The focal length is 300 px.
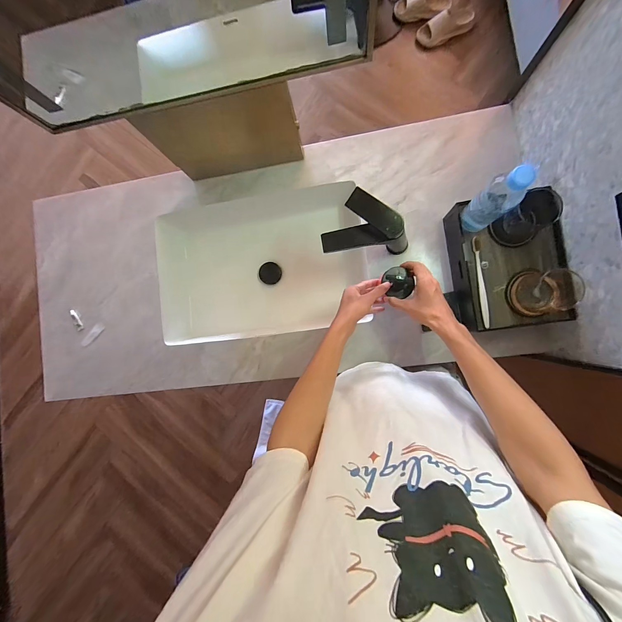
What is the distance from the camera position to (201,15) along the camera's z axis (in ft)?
2.66

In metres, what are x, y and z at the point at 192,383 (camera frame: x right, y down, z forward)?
(-0.308, 0.188, 0.774)

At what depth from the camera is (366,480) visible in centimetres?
34.5

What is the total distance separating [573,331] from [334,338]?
481 millimetres

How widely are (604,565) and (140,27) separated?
1.33m

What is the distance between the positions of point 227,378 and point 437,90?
69.80 inches

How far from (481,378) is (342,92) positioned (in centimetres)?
168.2

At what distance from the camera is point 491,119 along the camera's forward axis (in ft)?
2.34

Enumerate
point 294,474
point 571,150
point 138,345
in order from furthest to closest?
point 138,345, point 571,150, point 294,474

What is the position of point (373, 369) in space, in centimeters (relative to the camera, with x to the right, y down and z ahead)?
(13.2, 12.5, 63.6)

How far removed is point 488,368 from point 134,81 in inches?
43.85

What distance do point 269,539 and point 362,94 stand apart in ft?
6.27

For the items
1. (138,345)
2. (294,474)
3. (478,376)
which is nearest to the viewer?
(294,474)

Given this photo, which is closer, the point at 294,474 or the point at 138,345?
the point at 294,474

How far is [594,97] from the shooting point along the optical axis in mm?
487

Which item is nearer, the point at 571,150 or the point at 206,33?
the point at 571,150

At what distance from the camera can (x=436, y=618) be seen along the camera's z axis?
0.654 feet

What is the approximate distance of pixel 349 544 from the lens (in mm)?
243

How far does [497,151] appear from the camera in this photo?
2.295 feet

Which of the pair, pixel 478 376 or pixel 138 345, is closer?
pixel 478 376

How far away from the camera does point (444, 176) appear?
0.70 m

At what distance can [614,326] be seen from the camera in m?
0.49

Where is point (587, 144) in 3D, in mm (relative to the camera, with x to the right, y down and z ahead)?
(471, -283, 507)
